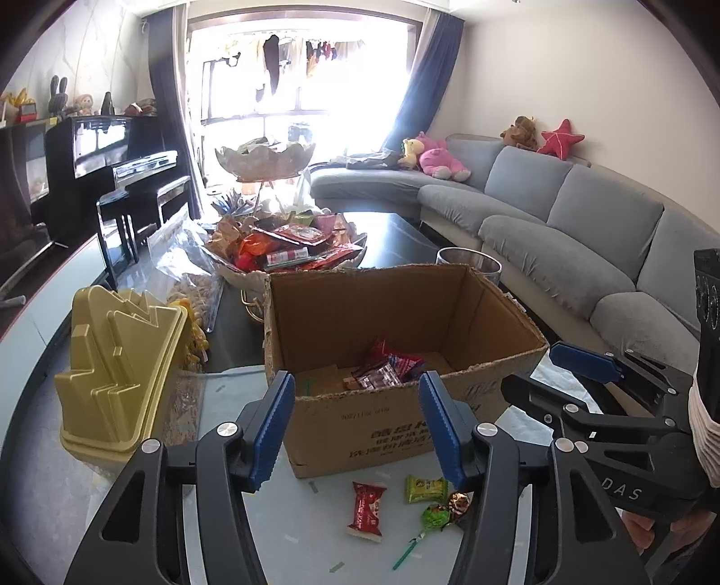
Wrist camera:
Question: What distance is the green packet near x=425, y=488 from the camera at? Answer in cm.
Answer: Looks like 22.1 cm.

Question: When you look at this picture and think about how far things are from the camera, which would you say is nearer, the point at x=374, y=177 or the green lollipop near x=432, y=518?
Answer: The green lollipop near x=432, y=518 sits closer.

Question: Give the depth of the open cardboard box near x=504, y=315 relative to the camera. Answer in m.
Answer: Depth: 0.261 m.

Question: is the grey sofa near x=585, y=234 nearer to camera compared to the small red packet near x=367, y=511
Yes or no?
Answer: No.

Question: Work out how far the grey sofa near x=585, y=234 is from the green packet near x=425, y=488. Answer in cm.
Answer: roughly 156.9 cm

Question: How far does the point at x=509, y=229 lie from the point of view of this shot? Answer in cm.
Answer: The point at x=509, y=229 sits about 104.4 cm away.

